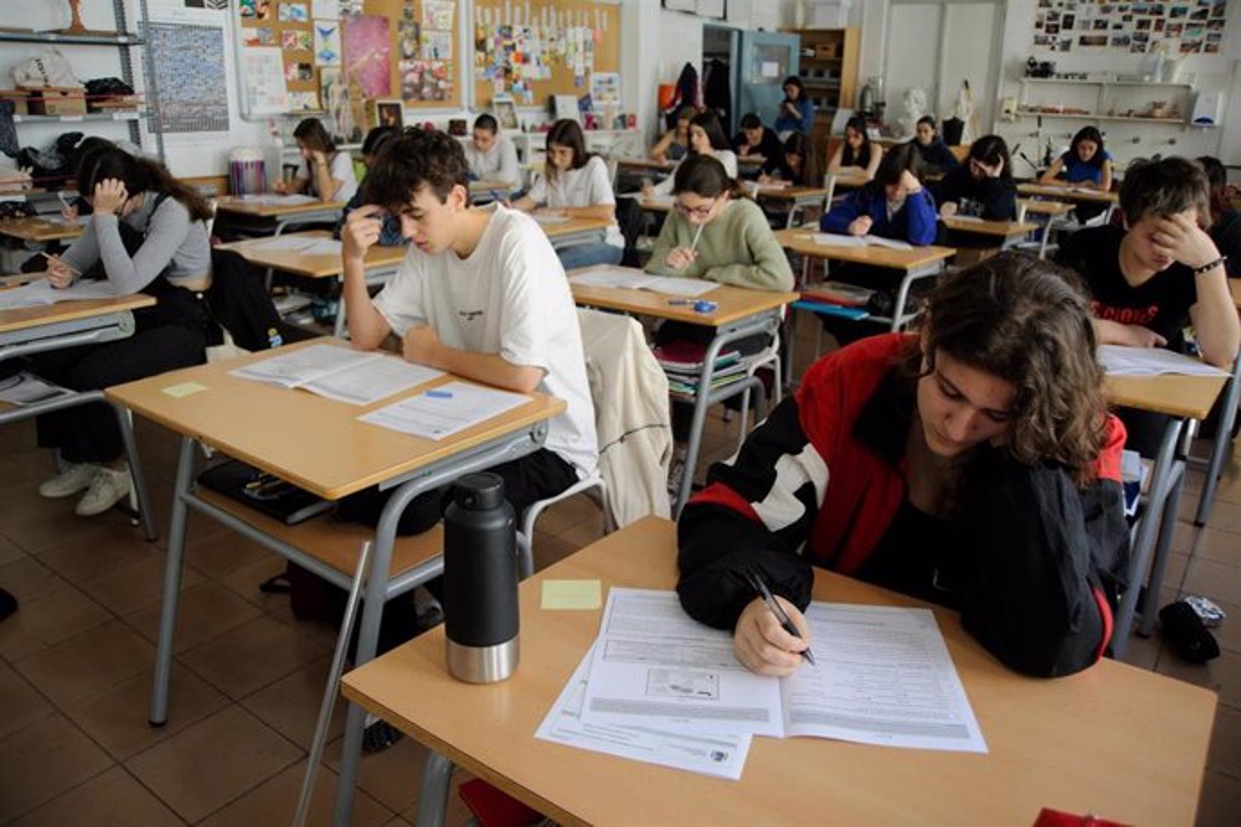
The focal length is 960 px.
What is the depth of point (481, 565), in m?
1.04
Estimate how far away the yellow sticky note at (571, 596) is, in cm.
126.2
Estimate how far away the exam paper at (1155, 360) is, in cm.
243.8
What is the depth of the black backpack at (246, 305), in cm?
319.9
